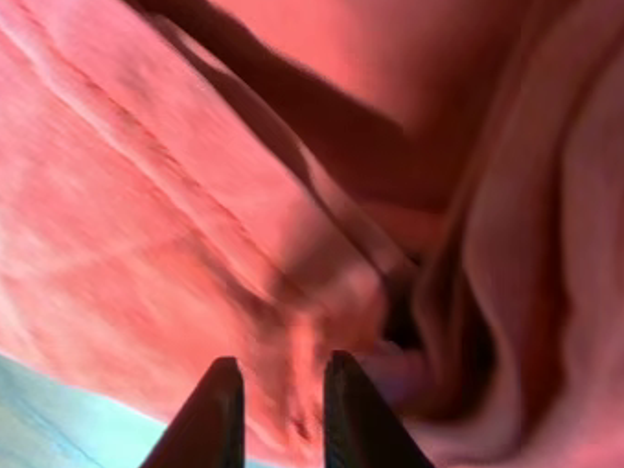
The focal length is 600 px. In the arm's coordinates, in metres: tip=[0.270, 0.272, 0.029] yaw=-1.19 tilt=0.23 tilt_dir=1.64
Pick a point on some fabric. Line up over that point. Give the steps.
Fabric: pixel (120, 91)
Going straight down, the gripper lands at: (294, 354)
Gap right in the picture ≈ -0.030 m
Gap up in the picture ≈ 0.046 m
Picture right, in the arm's axes = (cos(yaw), sin(yaw)) = (cos(-1.19), sin(-1.19)) = (0.372, -0.928)
Picture up, in the arm's axes = (-sin(yaw), cos(yaw)) = (0.928, 0.372)
Move = gap right × picture right + gap up × picture up = -0.030 × (0.372, -0.928) + 0.046 × (0.928, 0.372) = (0.032, 0.045) m
Target = tip + move = (0.270, 0.272) + (0.032, 0.045) = (0.302, 0.317) m
Distance to move = √(0.032² + 0.045²) = 0.055 m
Lined up already (within 0.02 m)? 0.055 ≥ 0.02, so no
